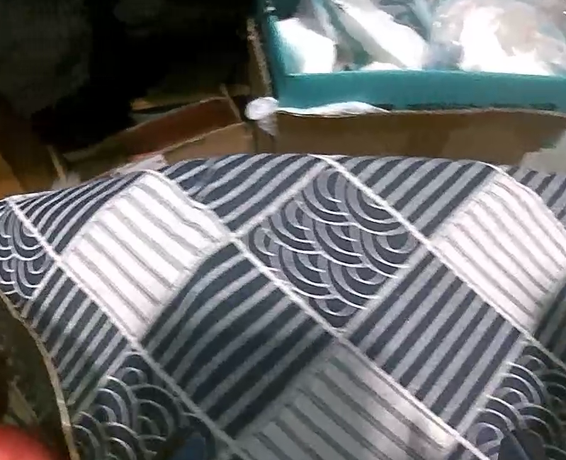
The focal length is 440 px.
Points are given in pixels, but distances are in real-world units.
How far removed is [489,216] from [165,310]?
183 mm

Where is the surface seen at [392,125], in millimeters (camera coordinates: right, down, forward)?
(101, -102, 400)

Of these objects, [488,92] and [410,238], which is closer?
[410,238]

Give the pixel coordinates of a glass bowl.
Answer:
(20, 333)

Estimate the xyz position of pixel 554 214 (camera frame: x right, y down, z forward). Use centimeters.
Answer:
(16.5, -1.6, 23.1)

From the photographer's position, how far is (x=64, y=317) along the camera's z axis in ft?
0.692

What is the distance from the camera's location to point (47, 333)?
0.684 feet

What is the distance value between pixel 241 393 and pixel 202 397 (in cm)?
1.7

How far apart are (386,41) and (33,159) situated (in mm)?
640

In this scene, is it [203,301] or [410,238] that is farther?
[410,238]

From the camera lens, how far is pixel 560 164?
0.793 meters

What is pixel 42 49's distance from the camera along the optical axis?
0.373 meters

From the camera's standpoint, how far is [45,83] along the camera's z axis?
39.9 centimetres

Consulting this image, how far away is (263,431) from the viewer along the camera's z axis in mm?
168

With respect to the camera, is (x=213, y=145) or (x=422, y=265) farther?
(x=213, y=145)

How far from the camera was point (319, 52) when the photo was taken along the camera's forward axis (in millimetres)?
427

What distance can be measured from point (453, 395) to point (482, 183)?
125mm

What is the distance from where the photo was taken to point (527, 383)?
191mm
